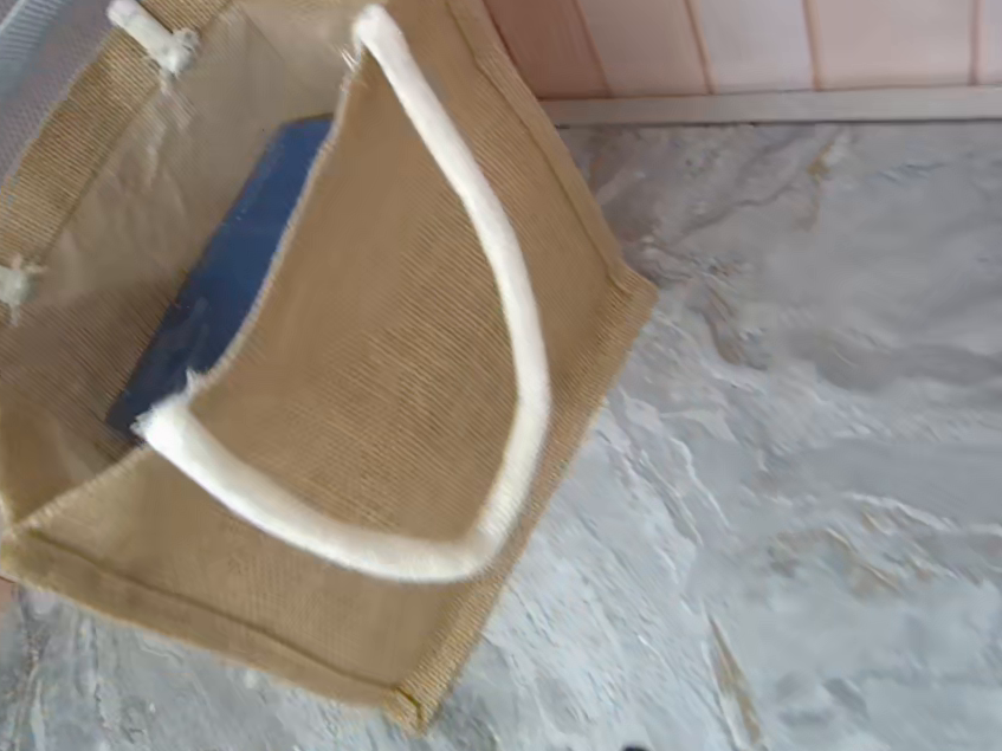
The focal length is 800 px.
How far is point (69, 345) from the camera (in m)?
0.383
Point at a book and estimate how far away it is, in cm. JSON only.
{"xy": [224, 274], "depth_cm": 41.5}
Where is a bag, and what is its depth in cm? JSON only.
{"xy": [372, 383], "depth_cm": 32.2}
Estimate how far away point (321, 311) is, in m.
0.287
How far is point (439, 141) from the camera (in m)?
0.274
